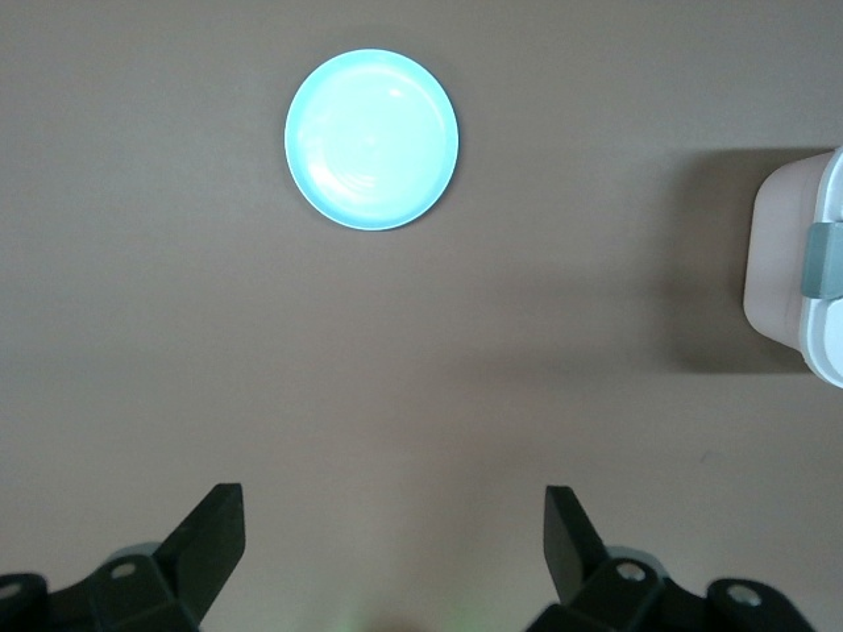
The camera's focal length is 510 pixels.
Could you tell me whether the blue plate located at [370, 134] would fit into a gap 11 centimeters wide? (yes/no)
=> No
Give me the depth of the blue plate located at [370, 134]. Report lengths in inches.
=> 21.9
